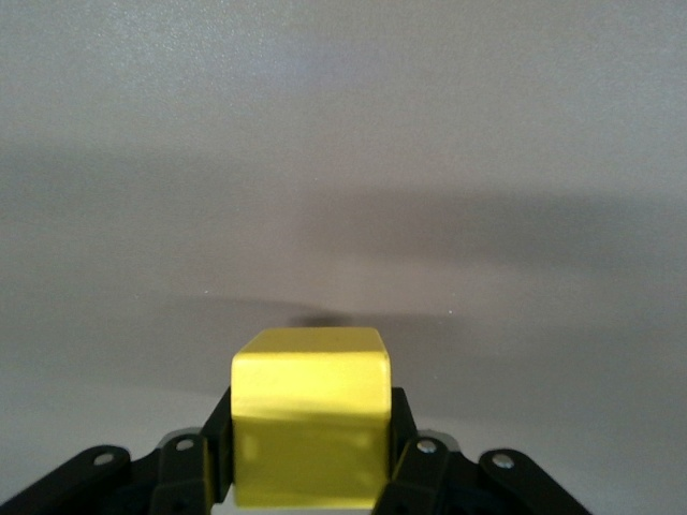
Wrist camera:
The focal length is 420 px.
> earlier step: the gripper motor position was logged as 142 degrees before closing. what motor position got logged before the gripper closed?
the logged motor position was 142 degrees.
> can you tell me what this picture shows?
a black gripper has a yellow block between its fingers, with a plain grey surface behind it.
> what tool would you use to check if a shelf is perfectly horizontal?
a spirit level
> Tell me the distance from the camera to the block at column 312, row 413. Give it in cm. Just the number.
12.7
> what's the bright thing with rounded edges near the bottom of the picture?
it's a yellow block.
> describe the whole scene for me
a yellow block with rounded edges sits between the two black fingers of a gripper at the bottom of the view. the rest of the scene is a plain, slightly shiny grey surface with soft shadows and a few tiny bright specks.
